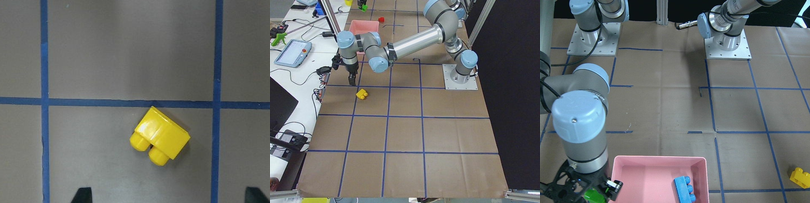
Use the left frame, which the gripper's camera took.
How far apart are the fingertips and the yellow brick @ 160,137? Something like 15.9 cm.
